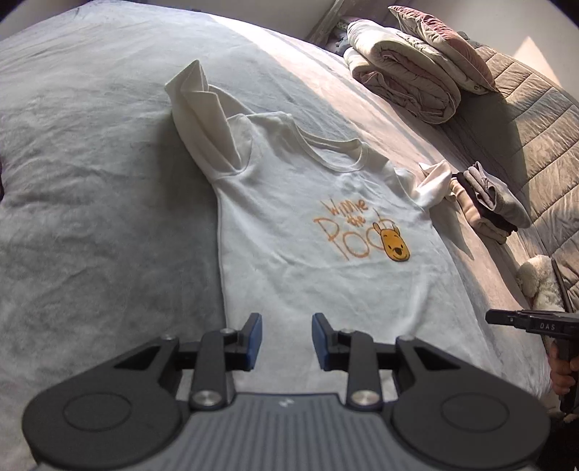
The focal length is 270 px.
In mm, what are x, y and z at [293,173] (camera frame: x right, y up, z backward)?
(10, 100, -318)

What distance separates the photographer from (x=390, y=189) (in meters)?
0.409

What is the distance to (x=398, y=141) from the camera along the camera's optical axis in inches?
23.90

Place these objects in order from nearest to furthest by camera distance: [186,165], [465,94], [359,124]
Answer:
[186,165], [359,124], [465,94]

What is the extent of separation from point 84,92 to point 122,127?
0.135 meters

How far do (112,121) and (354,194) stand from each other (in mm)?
330

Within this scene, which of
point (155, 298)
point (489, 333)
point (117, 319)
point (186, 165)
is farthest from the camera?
point (489, 333)

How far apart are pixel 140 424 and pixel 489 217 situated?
68.4 cm

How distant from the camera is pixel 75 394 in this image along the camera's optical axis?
0.048 m

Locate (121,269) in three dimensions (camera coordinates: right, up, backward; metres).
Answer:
(-0.120, -0.010, -0.172)

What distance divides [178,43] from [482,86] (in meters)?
1.276

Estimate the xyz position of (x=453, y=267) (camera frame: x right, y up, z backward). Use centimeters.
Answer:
(25.4, -1.8, -35.5)

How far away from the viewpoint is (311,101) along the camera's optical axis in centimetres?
52.4

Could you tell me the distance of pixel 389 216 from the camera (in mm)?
356

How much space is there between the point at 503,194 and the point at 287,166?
20.15 inches

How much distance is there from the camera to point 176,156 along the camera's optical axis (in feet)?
0.854

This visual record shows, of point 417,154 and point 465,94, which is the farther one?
point 465,94

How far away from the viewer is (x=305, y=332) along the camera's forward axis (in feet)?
0.674

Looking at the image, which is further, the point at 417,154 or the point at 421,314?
the point at 417,154

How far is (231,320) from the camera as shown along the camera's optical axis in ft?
0.620

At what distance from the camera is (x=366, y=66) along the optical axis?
2.838ft

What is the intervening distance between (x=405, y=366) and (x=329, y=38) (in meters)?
2.430
